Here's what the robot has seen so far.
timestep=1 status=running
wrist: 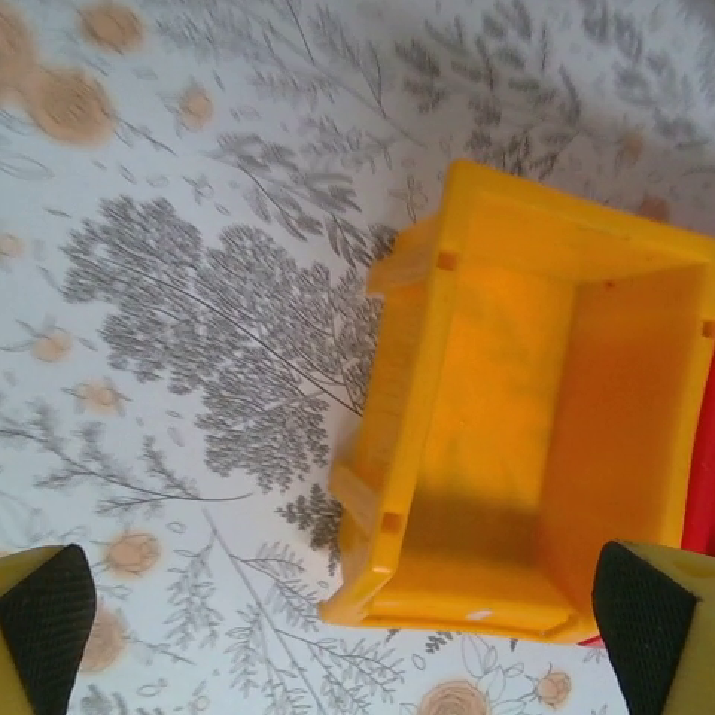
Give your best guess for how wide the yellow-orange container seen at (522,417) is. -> 13.0 cm
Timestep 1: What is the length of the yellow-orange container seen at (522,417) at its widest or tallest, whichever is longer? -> 18.3 cm
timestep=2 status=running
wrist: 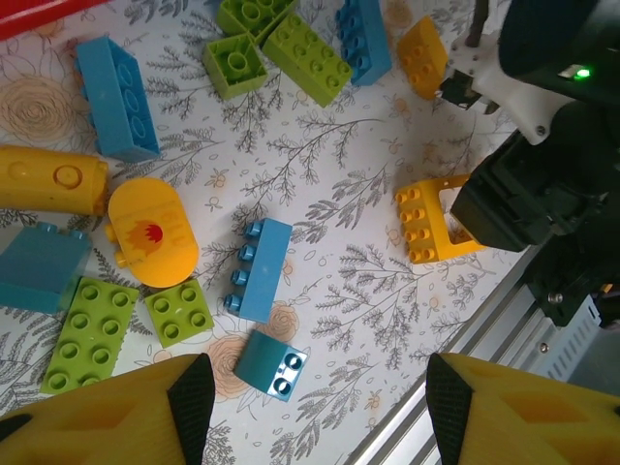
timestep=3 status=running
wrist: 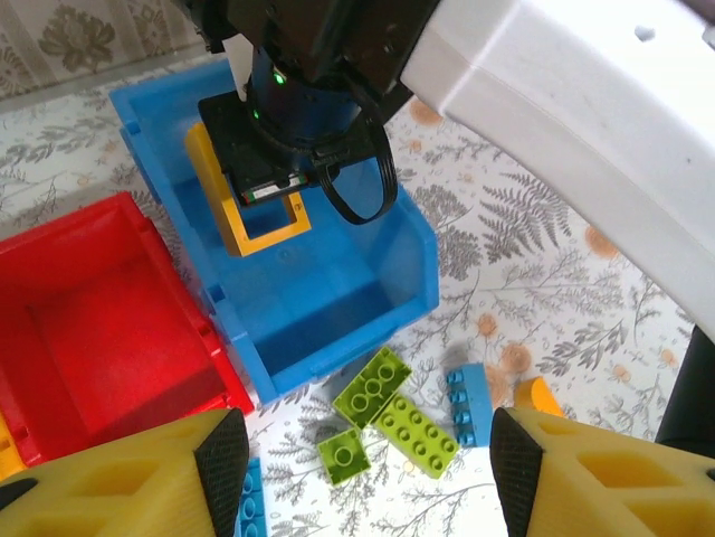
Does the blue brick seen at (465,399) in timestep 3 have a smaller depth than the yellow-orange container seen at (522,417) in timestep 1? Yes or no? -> No
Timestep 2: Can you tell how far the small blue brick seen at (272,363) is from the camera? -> 23.3 cm
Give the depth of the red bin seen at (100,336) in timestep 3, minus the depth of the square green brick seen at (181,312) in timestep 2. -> 12.1 cm
